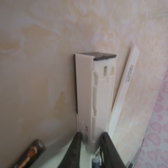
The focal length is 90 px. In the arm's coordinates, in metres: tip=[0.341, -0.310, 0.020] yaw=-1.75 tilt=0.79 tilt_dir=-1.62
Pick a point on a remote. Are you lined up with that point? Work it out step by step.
Remote: pixel (95, 94)
Going straight down, the gripper lands at: (90, 138)
Offset right in the image ≈ -0.003 m
Offset up in the image ≈ 0.049 m
Image right, in the arm's axes = (cos(yaw), sin(yaw)) = (cos(-1.75), sin(-1.75)) = (-0.178, -0.984)
Image up, in the arm's axes = (-sin(yaw), cos(yaw)) = (0.984, -0.178)
Move = offset right * image right + offset up * image up = -0.003 * (-0.178, -0.984) + 0.049 * (0.984, -0.178) = (0.049, -0.006) m
Goal = tip + move = (0.341, -0.310) + (0.049, -0.006) = (0.390, -0.316) m
Length of the move = sqrt(0.049^2 + (-0.006)^2) = 0.049 m
Lined up (within 0.02 m)? 0.049 >= 0.02, so no
